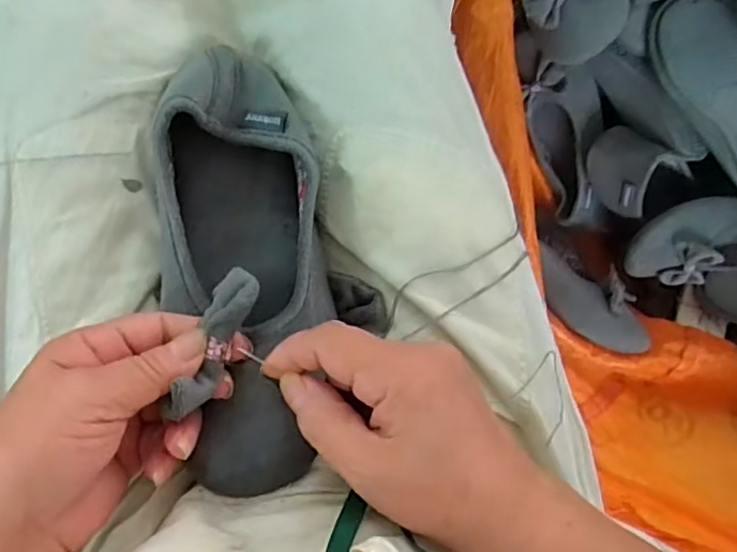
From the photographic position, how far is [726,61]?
2.126 ft

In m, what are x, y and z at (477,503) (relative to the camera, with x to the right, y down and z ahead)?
(0.043, 0.090, 0.250)

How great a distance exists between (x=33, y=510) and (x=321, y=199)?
0.21 meters

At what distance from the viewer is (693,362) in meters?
0.70

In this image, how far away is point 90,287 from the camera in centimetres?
34.3

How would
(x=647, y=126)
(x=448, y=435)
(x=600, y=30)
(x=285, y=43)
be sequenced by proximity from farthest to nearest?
(x=647, y=126)
(x=600, y=30)
(x=285, y=43)
(x=448, y=435)

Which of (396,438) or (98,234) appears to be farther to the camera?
(98,234)

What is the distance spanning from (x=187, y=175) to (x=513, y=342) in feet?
0.68

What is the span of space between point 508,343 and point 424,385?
118 millimetres

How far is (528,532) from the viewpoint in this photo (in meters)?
0.25

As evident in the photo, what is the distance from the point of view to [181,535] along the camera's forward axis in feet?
0.88

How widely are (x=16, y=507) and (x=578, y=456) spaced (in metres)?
0.31

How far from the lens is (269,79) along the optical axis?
36.0cm

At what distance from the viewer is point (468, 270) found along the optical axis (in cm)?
35.8

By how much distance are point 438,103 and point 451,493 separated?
8.57 inches

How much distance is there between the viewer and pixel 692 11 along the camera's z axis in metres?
0.65

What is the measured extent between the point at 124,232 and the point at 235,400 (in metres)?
0.11

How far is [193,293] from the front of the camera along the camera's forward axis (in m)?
0.33

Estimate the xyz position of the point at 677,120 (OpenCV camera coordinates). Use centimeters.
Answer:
(33.6, -16.9, 69.2)

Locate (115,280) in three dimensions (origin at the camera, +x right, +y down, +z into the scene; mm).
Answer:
(-137, 3, 345)

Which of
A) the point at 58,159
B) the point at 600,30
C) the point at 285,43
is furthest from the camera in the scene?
the point at 600,30

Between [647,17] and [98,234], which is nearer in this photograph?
[98,234]

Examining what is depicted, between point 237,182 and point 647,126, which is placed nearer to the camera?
point 237,182
